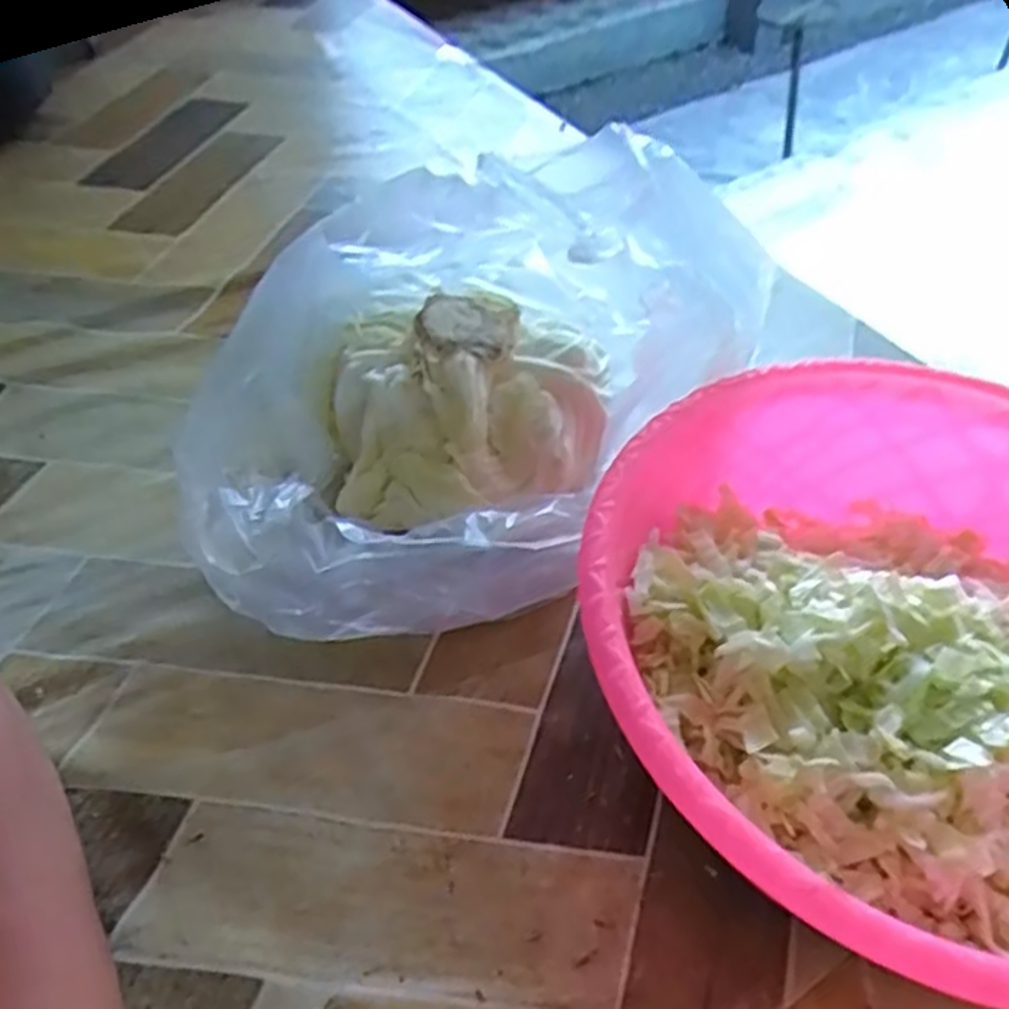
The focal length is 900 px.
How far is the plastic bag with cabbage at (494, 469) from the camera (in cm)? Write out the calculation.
Edge pixels: (660, 142), (269, 631)
True span ~ 26.1 cm
Apparent span = sqrt((660 - 269)**2 + (631 - 142)**2) = 626 px
Depth = focal length * true span / apparent span = 900 * 26.1 / 626 = 37.5 cm
